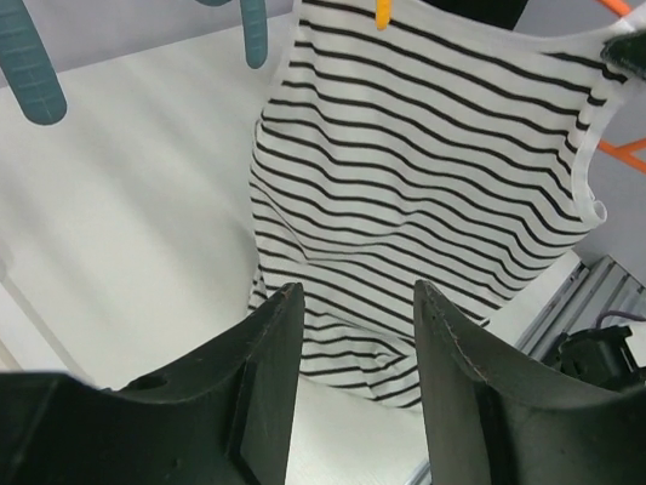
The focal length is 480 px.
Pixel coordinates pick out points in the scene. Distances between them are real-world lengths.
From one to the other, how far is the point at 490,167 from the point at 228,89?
0.52 metres

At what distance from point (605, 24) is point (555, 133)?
422 mm

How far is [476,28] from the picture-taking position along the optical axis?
0.31 m

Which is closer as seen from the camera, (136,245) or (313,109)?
(313,109)

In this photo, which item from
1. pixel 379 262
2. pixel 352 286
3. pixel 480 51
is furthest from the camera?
pixel 352 286

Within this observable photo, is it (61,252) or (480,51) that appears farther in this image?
(61,252)

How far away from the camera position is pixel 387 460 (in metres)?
0.52

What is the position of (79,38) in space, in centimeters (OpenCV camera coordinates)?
(-34.2, -28.7, 67.6)

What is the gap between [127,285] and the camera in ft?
1.79

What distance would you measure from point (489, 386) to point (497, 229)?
0.35 m

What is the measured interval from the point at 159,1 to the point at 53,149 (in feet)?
0.93

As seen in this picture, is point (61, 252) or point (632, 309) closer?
point (61, 252)

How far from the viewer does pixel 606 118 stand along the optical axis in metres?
0.29

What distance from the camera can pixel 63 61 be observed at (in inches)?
27.04

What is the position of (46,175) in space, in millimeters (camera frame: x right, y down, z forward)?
(-336, -82, 593)

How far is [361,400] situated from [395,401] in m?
0.04

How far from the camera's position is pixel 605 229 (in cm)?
74.4

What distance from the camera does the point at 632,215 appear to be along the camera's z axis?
704 millimetres

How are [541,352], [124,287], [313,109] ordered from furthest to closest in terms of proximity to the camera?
[541,352]
[124,287]
[313,109]

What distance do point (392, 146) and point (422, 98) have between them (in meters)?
0.05

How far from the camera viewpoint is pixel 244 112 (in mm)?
738

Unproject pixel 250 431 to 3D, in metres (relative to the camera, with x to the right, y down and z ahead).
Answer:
(-0.012, 0.032, 0.082)

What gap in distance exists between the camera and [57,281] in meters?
0.53
